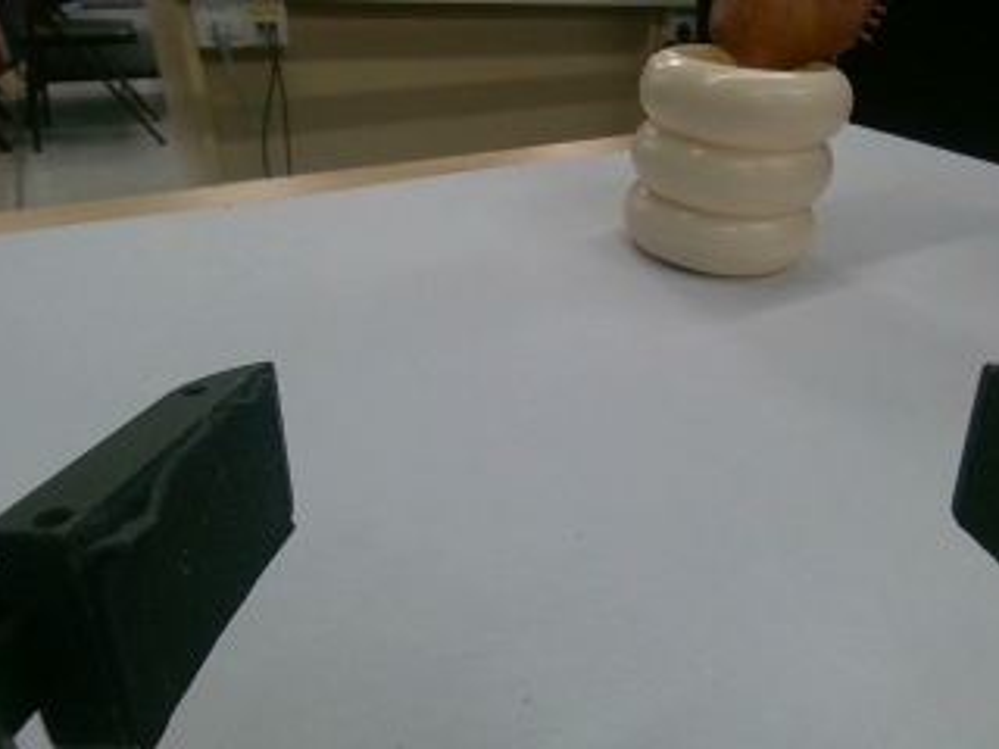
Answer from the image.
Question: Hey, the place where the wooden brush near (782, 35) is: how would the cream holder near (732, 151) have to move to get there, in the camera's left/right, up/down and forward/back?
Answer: Right: 1.0 in / up: 2.3 in / forward: 0.3 in

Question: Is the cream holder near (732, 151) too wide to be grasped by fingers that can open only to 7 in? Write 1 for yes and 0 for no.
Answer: 0

